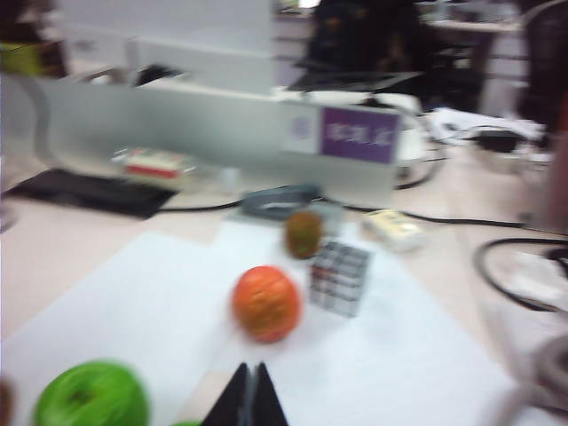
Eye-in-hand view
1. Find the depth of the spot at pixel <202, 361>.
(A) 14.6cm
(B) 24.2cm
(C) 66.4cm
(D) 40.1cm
(D) 40.1cm
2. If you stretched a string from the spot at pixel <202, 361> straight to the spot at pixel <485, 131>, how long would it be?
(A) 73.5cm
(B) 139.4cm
(A) 73.5cm
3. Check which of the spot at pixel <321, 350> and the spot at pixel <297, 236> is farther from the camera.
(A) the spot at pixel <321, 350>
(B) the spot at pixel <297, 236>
(B) the spot at pixel <297, 236>
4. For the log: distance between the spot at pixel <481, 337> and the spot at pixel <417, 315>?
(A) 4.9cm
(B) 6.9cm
(B) 6.9cm
